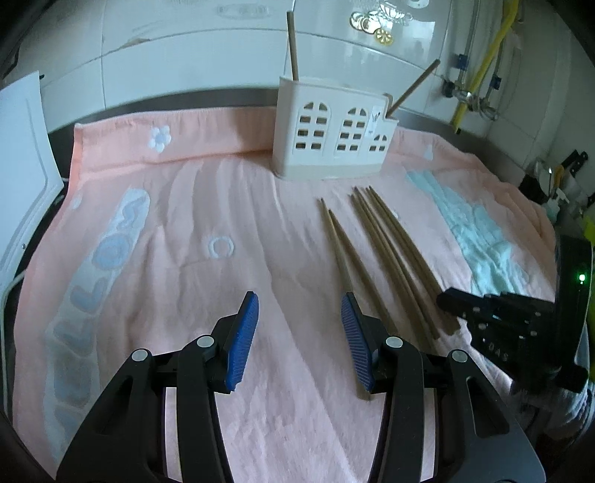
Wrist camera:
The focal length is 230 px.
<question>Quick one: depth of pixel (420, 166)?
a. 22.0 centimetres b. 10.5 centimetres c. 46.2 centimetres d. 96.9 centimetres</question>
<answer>c. 46.2 centimetres</answer>
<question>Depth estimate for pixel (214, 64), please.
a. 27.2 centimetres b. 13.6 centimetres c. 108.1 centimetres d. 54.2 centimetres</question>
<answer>a. 27.2 centimetres</answer>
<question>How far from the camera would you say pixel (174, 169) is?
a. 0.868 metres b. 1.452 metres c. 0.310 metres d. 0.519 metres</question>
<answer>c. 0.310 metres</answer>
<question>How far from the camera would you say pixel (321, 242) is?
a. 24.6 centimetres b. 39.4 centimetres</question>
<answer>a. 24.6 centimetres</answer>
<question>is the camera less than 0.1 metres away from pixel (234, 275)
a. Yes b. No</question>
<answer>b. No</answer>
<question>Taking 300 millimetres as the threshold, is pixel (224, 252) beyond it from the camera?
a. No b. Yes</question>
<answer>a. No</answer>
